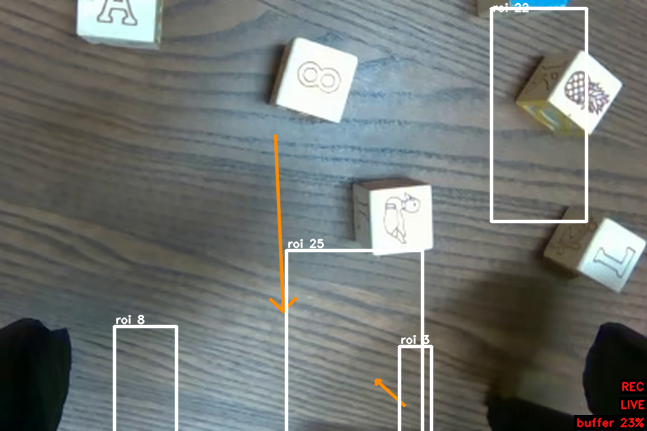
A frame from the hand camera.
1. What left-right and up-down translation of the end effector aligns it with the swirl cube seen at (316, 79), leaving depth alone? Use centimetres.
right 0.3 cm; up 0.6 cm
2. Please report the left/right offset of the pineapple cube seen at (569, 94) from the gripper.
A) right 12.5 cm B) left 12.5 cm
A
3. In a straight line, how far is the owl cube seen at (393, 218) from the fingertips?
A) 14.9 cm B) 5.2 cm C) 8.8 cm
A
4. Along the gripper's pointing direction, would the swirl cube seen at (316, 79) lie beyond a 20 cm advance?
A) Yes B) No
B
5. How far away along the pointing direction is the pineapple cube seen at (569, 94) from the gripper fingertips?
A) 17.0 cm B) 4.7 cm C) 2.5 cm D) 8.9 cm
A
